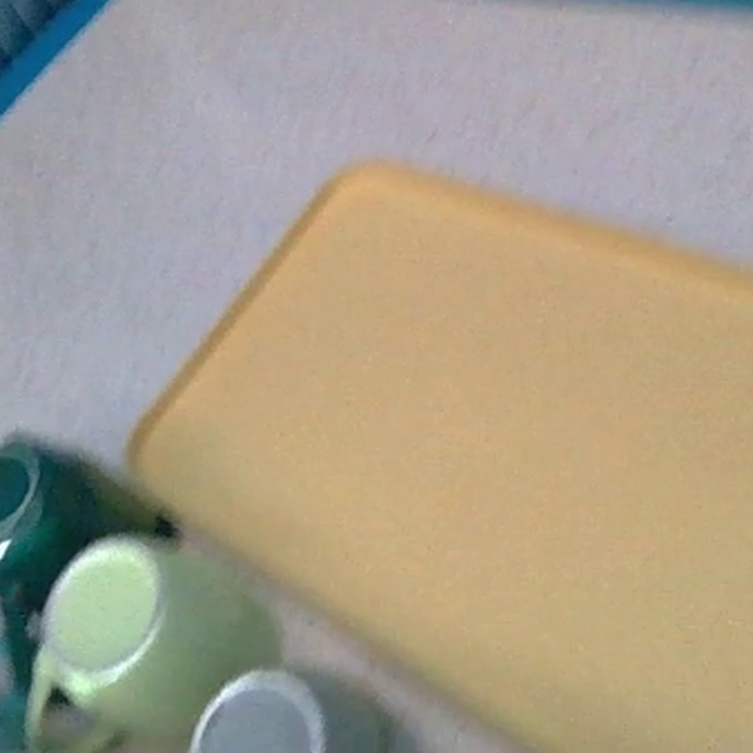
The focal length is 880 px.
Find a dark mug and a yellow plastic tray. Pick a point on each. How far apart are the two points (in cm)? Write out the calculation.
Dark mug: pixel (30, 502), depth ≈ 39.8 cm
Yellow plastic tray: pixel (555, 453), depth ≈ 45.2 cm
Difference in the image plane ≈ 25.3 cm
Depth difference = 45.2 − 39.8 = 5.4 cm
Total distance = √(difference in the image plane² + depth difference²) = √(25.3² + 5.4²) = 25.9 cm
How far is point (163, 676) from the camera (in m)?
0.36
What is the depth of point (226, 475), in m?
0.50
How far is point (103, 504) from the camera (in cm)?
43.2
